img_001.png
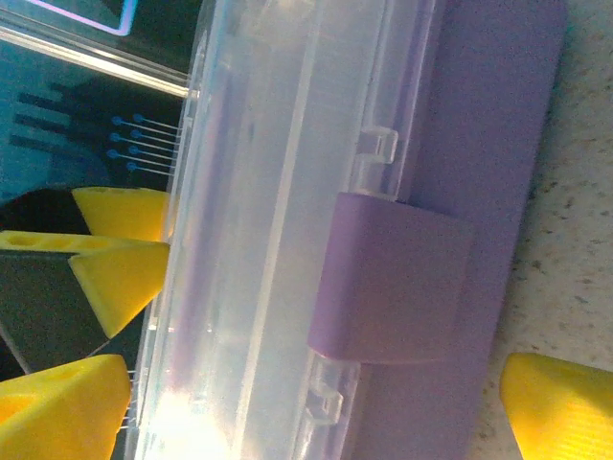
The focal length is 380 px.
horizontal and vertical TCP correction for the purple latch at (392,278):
right by 0.9 inches, then up by 0.6 inches
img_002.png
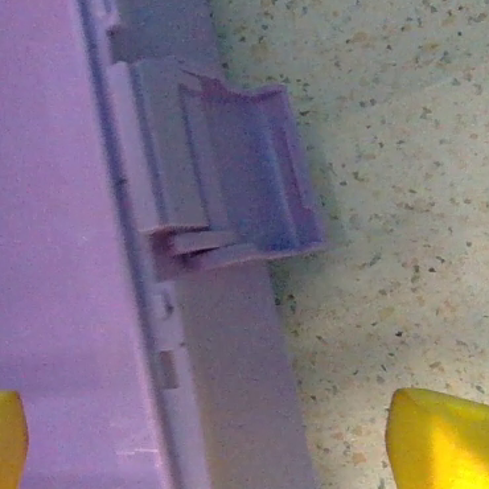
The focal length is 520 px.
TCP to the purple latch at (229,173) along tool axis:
2.7 inches
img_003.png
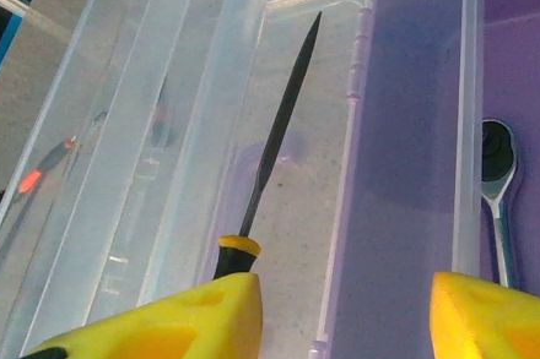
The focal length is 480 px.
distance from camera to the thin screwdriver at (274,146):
8.3 inches
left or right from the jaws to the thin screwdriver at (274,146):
left
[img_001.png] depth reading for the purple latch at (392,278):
4.1 inches
